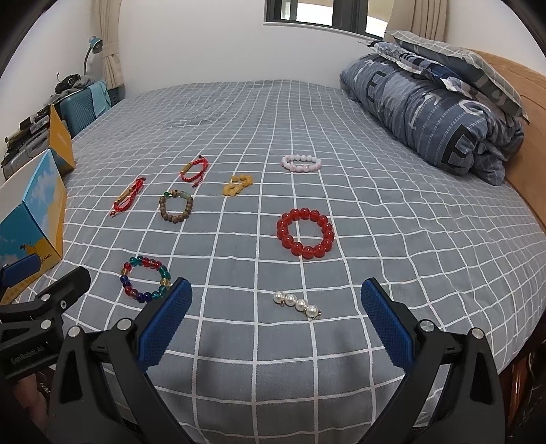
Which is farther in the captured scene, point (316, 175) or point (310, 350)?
point (316, 175)

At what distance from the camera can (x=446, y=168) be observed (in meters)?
0.445

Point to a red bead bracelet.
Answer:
(305, 237)

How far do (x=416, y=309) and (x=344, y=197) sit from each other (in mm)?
197

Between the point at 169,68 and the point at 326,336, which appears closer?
the point at 326,336

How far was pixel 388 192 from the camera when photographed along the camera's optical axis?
334 millimetres

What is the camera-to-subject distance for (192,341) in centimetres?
15.0

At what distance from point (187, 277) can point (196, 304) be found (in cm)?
3.4

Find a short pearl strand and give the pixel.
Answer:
[297, 303]

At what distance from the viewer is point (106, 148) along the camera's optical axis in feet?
1.572

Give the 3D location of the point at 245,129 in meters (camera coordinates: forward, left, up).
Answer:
(0.561, 0.098, 0.269)

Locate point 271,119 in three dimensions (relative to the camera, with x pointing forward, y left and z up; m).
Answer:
(0.655, 0.026, 0.353)

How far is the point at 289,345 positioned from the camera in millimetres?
156

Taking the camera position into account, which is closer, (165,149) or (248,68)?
(165,149)

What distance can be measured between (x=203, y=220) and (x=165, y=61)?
4.242 feet

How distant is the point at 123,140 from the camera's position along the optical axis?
0.522m

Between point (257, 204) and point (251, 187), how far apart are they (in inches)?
1.84

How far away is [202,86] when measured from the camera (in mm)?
944

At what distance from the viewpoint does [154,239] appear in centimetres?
22.9
